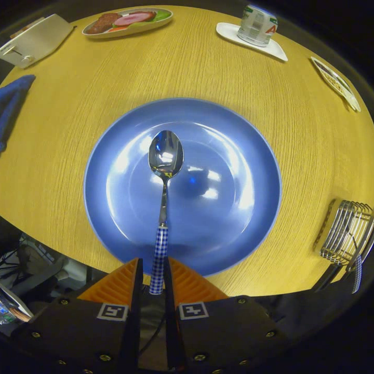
How far away from the viewer does the spoon near (165, 171) sit (m)? Digits only. -> 0.168
How far does the camera sit from the blue plate near (234, 218) (m)? Digits only. -> 0.181
Is the surface at (183, 121) more distant from the camera than 0.096m? True or false? -> true
I'd like the distance from the camera to the round wooden table near (63, 155). Report lengths in m. Digits only. -> 0.177
Would you say the surface at (147, 74) lies more than 0.096m from where the camera is? True or false? -> true
